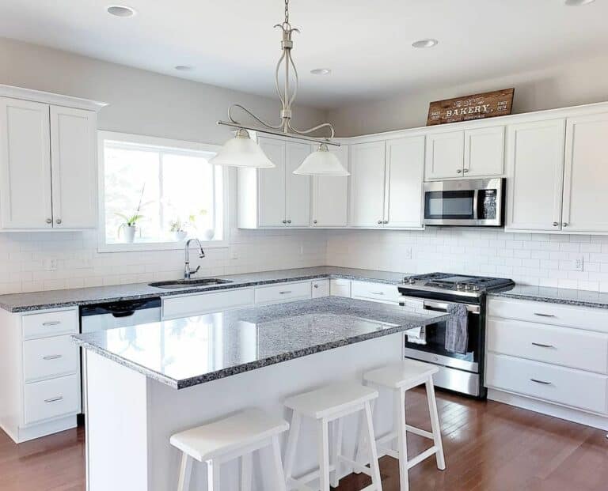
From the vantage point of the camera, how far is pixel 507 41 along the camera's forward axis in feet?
11.5

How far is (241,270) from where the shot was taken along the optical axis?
16.7ft

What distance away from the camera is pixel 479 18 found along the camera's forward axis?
123 inches

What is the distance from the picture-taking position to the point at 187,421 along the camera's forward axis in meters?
2.04

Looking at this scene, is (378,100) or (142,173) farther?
(378,100)

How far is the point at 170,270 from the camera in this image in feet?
14.8

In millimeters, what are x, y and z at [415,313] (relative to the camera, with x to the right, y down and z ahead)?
(657, 402, 2887)

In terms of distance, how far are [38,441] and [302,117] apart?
4065mm

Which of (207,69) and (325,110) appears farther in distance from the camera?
(325,110)

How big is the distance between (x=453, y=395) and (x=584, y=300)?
1302 mm

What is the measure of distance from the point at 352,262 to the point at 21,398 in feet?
11.8

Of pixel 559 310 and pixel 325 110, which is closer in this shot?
pixel 559 310

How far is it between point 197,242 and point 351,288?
5.24 ft

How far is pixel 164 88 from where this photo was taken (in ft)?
14.5

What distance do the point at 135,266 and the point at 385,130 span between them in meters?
2.95

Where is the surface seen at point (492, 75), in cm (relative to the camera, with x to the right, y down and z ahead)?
(168, -152, 436)

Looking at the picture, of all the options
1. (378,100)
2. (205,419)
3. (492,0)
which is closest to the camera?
(205,419)

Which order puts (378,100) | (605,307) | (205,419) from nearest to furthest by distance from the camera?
(205,419) → (605,307) → (378,100)

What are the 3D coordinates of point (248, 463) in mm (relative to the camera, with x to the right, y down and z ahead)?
(-246, 963, 2152)

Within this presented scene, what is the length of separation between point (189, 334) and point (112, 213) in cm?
234

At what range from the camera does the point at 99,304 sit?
3.45 meters

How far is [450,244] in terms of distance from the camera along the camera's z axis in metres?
4.84

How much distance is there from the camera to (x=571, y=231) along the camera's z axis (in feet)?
12.5
